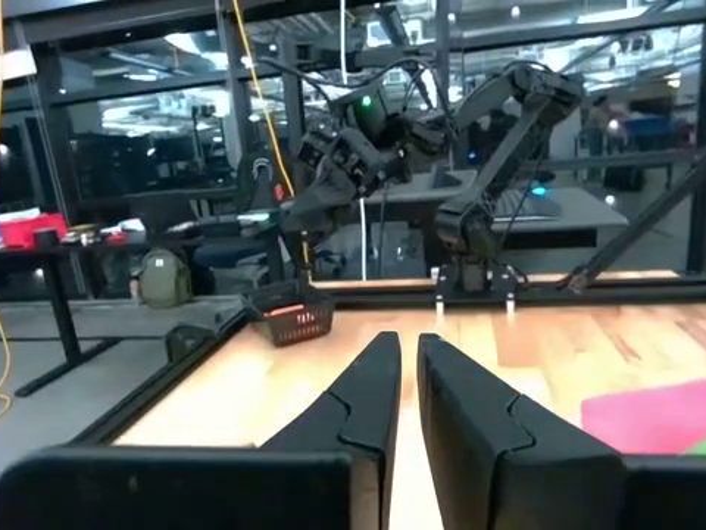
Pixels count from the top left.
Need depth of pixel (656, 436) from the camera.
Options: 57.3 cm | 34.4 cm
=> 34.4 cm
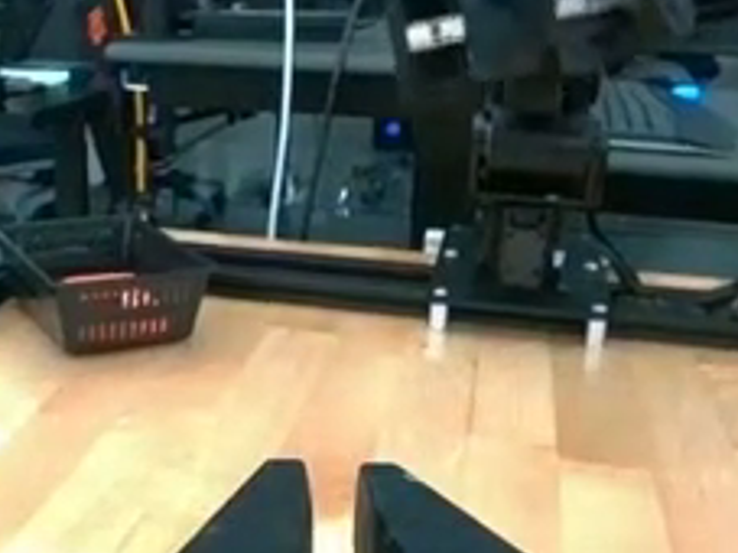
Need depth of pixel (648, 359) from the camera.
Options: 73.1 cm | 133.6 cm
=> 73.1 cm
